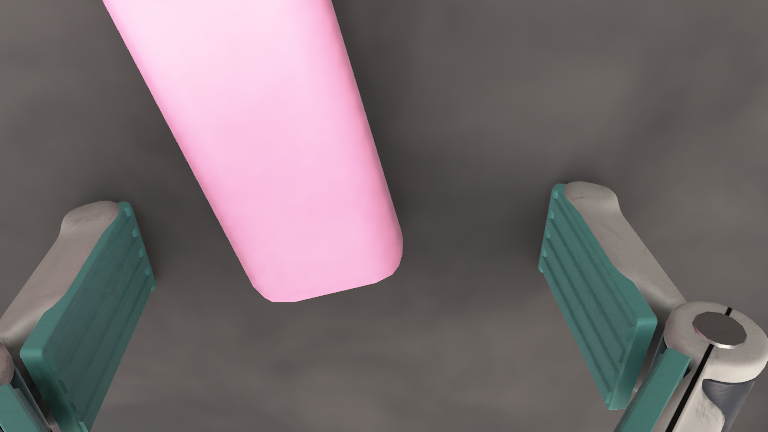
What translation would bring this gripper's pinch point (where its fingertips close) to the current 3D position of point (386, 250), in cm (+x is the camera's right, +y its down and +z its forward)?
(0.9, 0.2, -1.6)

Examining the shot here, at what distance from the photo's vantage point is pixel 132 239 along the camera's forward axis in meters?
0.128

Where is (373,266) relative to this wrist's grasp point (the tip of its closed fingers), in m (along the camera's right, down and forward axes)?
(0.006, 0.006, -0.016)

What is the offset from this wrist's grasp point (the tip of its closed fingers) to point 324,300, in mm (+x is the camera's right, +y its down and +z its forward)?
(-7, 17, 12)

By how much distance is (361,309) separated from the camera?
0.151m

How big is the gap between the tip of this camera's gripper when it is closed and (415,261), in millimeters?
19

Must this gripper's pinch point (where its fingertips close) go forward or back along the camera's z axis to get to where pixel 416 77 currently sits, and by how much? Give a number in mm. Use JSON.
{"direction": "back", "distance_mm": 20}

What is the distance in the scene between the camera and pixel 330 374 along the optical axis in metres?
0.165

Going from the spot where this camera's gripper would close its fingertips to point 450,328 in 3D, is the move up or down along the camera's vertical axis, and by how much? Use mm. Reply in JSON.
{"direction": "down", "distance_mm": 26}

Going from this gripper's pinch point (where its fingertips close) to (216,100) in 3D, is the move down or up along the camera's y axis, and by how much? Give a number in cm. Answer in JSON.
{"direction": "up", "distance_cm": 2.4}

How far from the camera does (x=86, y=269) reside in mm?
109

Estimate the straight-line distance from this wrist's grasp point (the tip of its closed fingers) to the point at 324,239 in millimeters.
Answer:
21

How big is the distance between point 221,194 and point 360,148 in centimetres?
2.7

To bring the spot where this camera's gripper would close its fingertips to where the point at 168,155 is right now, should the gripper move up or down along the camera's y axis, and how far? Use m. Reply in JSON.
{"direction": "up", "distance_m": 0.018}

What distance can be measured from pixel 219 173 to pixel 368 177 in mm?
27

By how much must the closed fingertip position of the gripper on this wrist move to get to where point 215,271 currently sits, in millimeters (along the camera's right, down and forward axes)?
(-32, 9, 5)

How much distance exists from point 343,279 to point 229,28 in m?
0.055

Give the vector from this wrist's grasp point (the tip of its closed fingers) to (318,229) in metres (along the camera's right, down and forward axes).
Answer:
(-0.004, -0.002, -0.023)

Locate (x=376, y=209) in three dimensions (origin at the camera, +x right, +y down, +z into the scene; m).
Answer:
(-0.001, -0.001, 0.114)

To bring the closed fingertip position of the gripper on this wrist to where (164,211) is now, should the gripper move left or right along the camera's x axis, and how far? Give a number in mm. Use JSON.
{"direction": "left", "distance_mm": 41}
